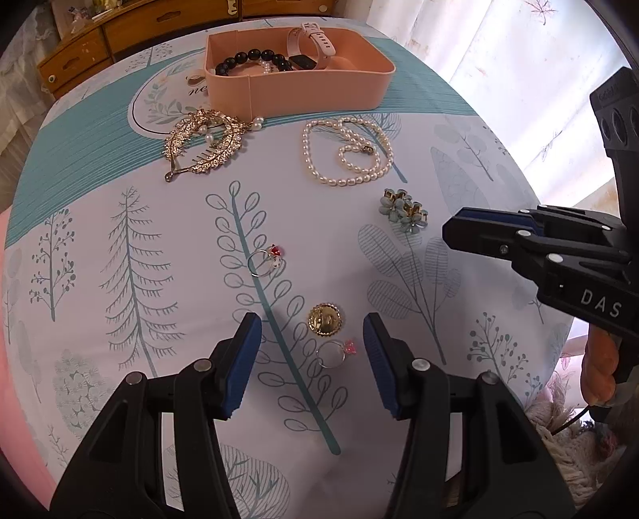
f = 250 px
gold round brooch position in the image: (324, 319)
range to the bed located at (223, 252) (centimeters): Not in view.
